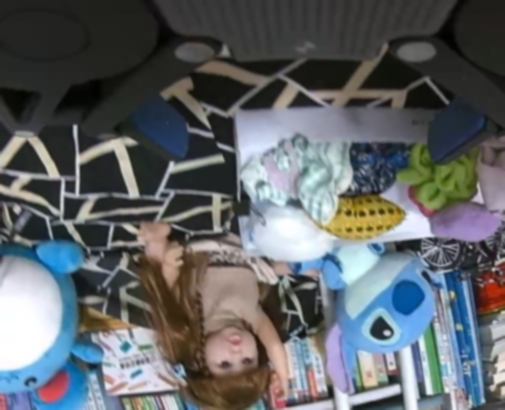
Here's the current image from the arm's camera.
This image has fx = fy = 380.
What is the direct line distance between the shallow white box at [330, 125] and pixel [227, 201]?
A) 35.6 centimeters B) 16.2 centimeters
B
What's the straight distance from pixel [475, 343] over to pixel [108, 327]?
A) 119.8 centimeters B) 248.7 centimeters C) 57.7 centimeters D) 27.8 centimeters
C
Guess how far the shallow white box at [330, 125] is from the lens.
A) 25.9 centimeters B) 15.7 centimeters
A
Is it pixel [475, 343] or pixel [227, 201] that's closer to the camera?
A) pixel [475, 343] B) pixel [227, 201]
B
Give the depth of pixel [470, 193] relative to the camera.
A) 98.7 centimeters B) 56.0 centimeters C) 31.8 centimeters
C
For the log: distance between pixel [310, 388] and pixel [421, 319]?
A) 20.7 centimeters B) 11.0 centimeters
A
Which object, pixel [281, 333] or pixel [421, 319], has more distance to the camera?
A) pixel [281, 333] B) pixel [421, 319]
A
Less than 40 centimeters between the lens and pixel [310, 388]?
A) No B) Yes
A
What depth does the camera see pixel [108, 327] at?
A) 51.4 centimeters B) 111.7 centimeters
A
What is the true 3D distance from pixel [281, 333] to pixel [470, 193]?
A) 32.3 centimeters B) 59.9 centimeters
A
